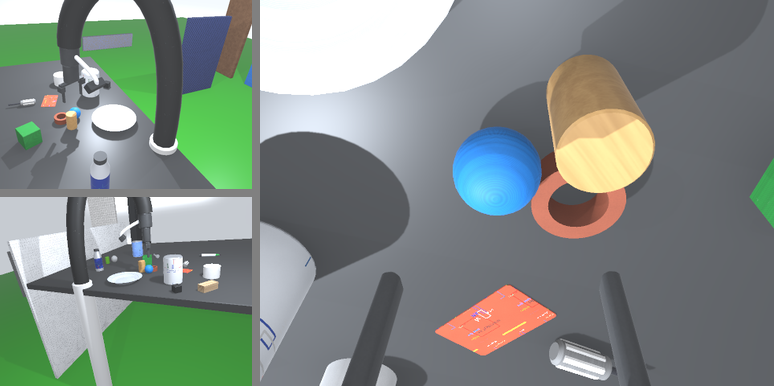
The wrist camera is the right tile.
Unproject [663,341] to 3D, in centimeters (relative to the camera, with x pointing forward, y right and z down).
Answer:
(31.5, 12.2, 12.4)

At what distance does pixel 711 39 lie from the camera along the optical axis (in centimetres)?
16.5

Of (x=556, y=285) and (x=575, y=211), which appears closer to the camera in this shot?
(x=575, y=211)

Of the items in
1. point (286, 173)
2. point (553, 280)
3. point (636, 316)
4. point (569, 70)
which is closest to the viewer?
point (569, 70)

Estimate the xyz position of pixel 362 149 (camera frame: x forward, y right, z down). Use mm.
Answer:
(199, -82, -23)

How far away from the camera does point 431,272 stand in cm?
26.1

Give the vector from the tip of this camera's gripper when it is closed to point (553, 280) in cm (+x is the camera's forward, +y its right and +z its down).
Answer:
(13.6, 3.1, 3.2)

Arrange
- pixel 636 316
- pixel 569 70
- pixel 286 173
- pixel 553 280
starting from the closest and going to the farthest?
1. pixel 569 70
2. pixel 286 173
3. pixel 553 280
4. pixel 636 316

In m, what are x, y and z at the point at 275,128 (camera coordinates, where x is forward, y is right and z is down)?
(0.192, -0.124, -0.033)

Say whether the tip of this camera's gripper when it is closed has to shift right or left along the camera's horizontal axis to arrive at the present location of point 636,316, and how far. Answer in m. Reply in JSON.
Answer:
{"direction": "right", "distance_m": 0.099}

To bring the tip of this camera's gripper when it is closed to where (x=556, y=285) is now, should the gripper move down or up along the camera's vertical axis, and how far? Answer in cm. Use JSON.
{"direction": "down", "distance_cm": 3.7}

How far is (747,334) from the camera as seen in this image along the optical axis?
0.309 m

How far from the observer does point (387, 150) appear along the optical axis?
200 millimetres

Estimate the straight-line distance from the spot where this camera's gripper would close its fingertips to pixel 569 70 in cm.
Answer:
9.2

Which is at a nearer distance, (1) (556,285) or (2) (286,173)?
(2) (286,173)

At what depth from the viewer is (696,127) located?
19.2cm

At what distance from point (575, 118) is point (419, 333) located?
0.248 m

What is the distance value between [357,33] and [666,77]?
137mm

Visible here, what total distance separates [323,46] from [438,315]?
0.209m

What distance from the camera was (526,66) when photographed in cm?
17.3

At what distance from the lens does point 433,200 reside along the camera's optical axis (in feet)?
0.726

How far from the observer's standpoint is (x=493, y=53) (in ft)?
0.554

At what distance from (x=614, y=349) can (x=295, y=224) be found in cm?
20.8

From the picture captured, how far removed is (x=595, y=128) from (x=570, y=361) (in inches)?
9.05

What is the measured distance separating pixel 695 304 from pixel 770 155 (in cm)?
13.2

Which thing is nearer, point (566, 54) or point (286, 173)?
point (566, 54)

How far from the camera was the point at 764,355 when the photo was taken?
329 millimetres
